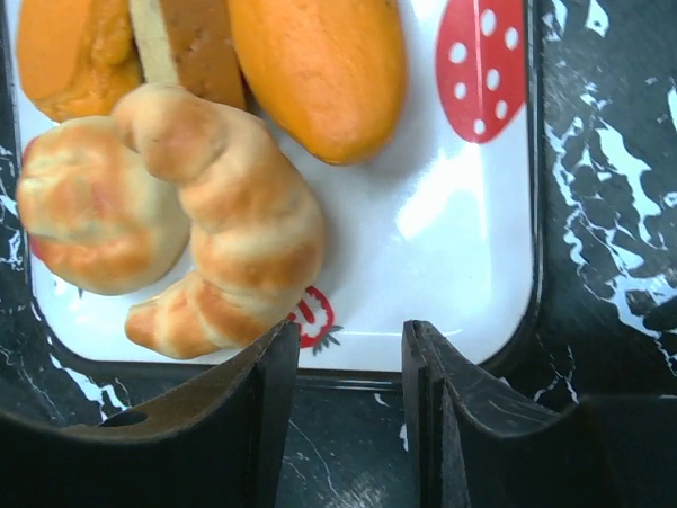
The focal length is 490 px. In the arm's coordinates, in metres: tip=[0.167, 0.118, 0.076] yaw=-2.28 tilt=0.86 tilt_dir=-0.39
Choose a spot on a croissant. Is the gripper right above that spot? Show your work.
Croissant: at (207, 146)
Spot straight below the gripper: (403, 304)
Gap right in the picture ~ -0.047 m
Gap up in the picture ~ 0.057 m
Picture right, in the arm's axes = (cos(yaw), sin(yaw)) = (cos(-2.28), sin(-2.28)) = (-0.651, -0.759)
Picture up, in the arm's axes = (-sin(yaw), cos(yaw)) = (0.759, -0.651)
Move = gap right * picture right + gap up * picture up = -0.047 * (-0.651, -0.759) + 0.057 * (0.759, -0.651) = (0.074, -0.001) m
Goal = tip + move = (0.167, 0.118) + (0.074, -0.001) = (0.241, 0.117) m
Distance to move = sqrt(0.074**2 + (-0.001)**2) = 0.074 m
Lined up (within 0.02 m)? 0.074 >= 0.02, so no
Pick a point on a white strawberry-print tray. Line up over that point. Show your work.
White strawberry-print tray: at (426, 208)
Spot straight below the gripper: (403, 304)
Gap right in the picture ~ 0.010 m
Gap up in the picture ~ 0.040 m
Picture right, in the arm's axes = (cos(yaw), sin(yaw)) = (cos(-2.28), sin(-2.28)) = (-0.651, -0.759)
Picture up, in the arm's axes = (-sin(yaw), cos(yaw)) = (0.759, -0.651)
Move = gap right * picture right + gap up * picture up = 0.010 * (-0.651, -0.759) + 0.040 * (0.759, -0.651) = (0.024, -0.034) m
Goal = tip + move = (0.167, 0.118) + (0.024, -0.034) = (0.191, 0.084) m
Distance to move = sqrt(0.024**2 + (-0.034)**2) = 0.042 m
Already lined up (within 0.02 m)? 0.042 >= 0.02, so no
